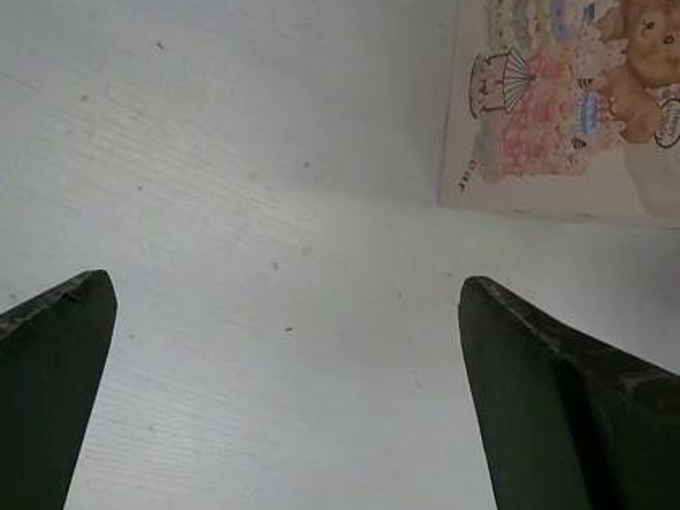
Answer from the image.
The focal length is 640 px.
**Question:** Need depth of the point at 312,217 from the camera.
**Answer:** It's about 13.1 inches away.

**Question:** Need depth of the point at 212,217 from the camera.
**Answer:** It's about 12.0 inches away.

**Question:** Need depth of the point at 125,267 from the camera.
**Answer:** It's about 11.3 inches away.

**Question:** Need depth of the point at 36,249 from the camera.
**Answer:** It's about 10.5 inches away.

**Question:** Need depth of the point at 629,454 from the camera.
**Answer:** It's about 2.9 inches away.

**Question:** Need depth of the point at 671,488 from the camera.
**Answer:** It's about 2.6 inches away.

